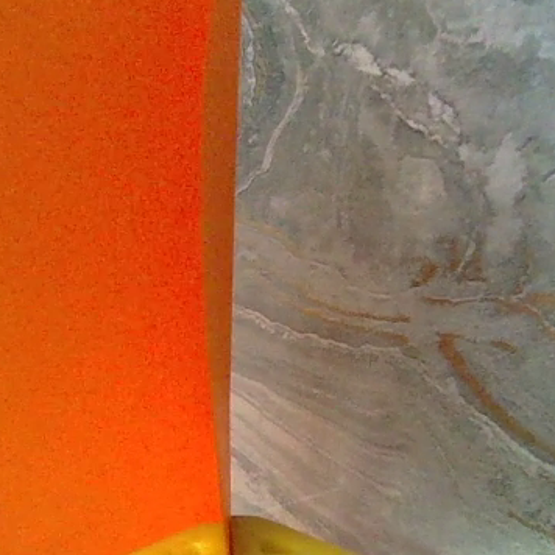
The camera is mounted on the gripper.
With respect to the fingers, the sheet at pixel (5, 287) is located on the left.
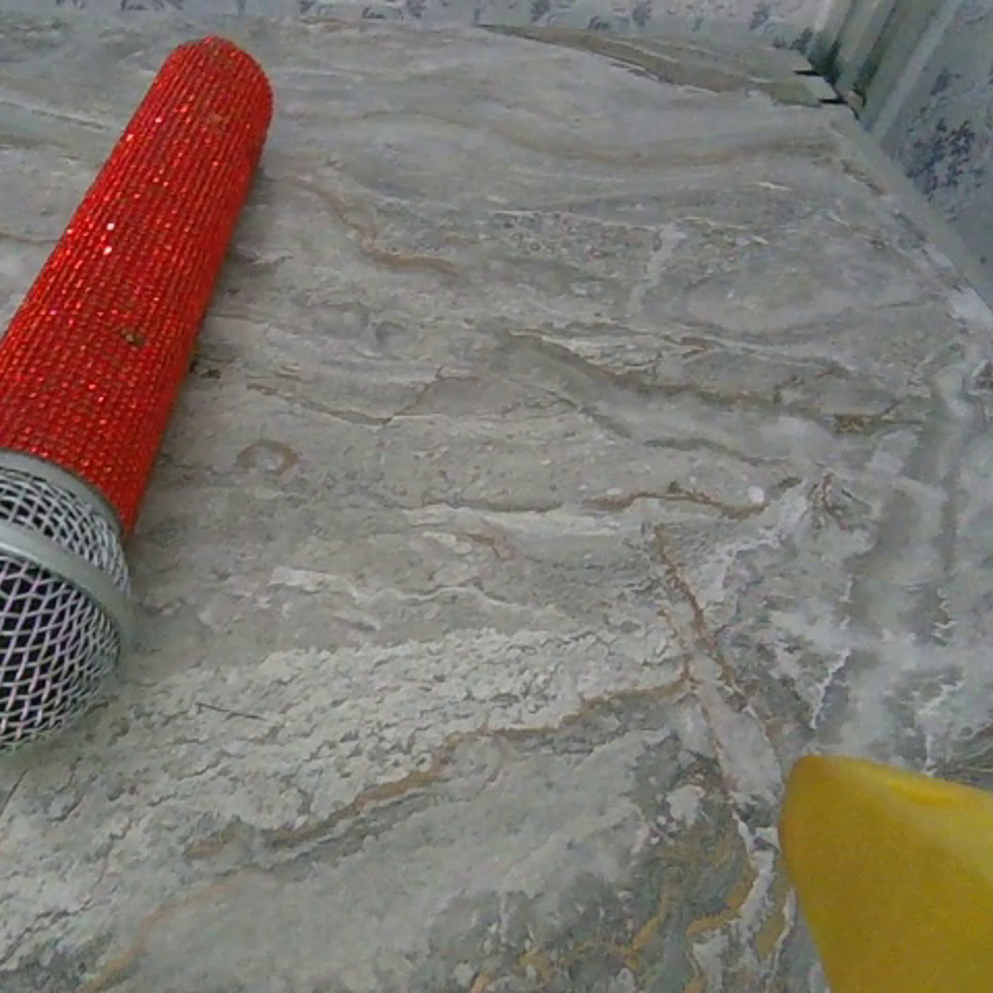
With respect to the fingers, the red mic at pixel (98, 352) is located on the left.
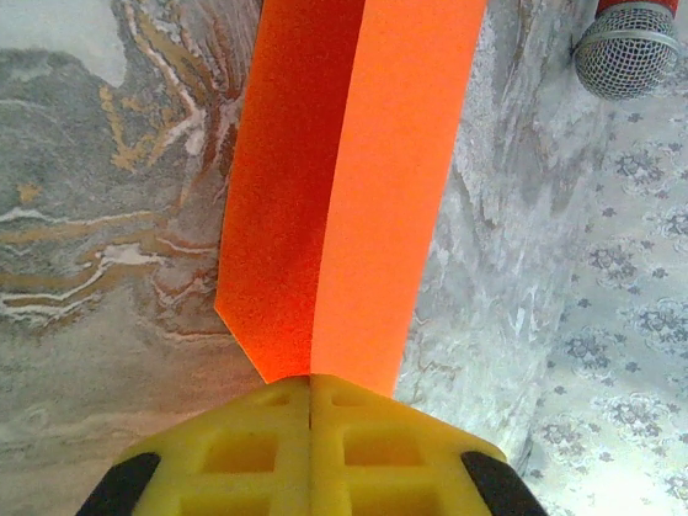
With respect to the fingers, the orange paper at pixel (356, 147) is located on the right.
